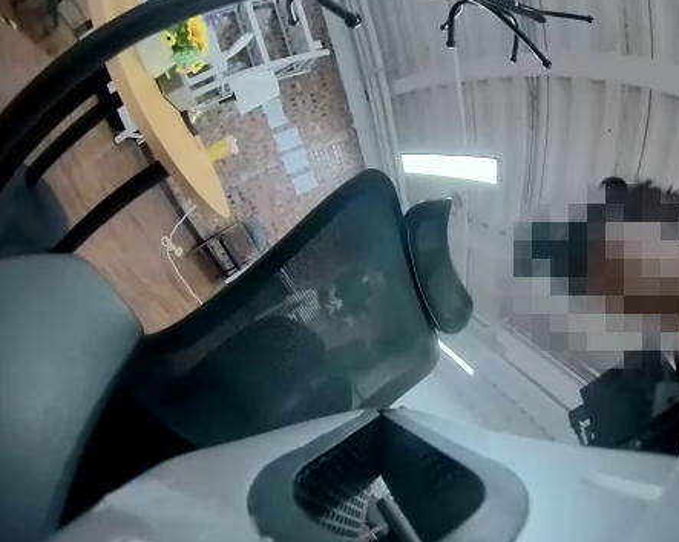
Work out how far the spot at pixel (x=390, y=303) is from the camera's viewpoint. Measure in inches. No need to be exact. 18 in
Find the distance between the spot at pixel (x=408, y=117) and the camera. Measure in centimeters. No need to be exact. 231 cm
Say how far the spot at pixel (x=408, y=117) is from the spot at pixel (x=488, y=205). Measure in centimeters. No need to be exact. 134 cm
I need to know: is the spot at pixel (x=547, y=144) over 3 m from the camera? no
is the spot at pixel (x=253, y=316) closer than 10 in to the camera no
